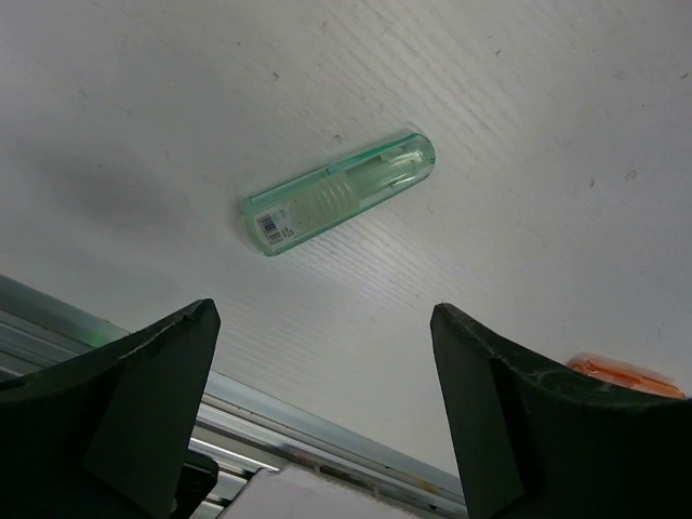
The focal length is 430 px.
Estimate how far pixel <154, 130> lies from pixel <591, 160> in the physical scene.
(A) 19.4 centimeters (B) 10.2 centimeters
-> A
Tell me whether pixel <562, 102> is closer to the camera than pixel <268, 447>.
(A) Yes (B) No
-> A
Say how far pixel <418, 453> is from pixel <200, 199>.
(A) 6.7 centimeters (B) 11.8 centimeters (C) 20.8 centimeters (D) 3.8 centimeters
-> C
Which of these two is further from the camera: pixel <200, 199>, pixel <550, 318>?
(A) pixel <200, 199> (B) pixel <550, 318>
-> B
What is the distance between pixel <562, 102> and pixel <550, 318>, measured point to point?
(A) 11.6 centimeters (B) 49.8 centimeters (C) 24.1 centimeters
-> A
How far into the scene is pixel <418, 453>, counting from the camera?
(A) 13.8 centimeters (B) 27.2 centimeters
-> B
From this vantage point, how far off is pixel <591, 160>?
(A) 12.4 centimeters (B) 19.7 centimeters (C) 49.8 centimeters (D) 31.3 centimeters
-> B
